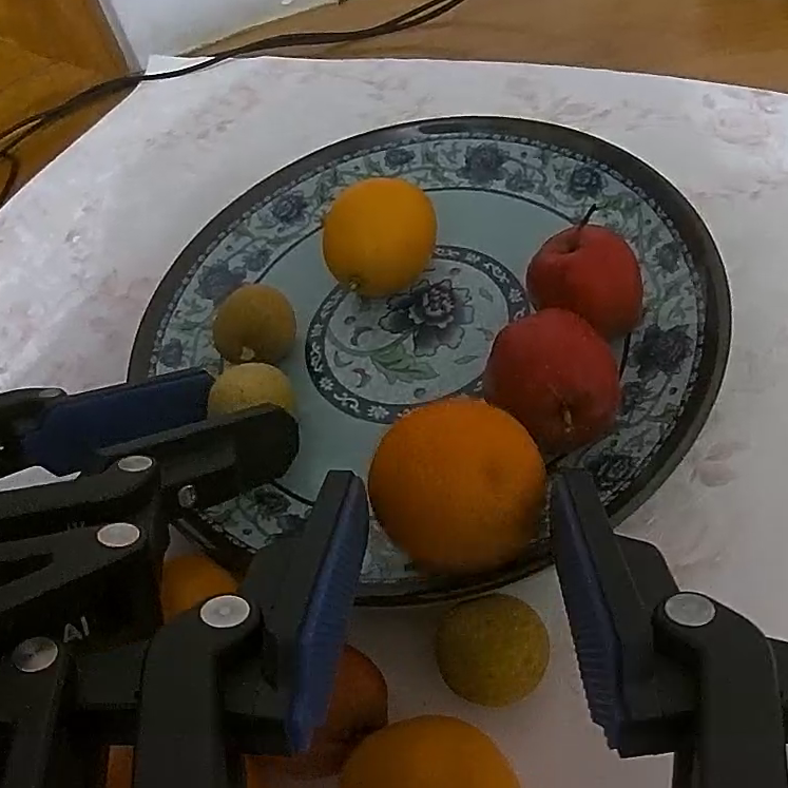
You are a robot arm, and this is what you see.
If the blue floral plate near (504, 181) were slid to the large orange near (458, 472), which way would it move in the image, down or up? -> down
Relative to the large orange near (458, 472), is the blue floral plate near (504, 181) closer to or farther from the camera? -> farther
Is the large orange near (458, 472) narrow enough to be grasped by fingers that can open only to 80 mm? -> yep
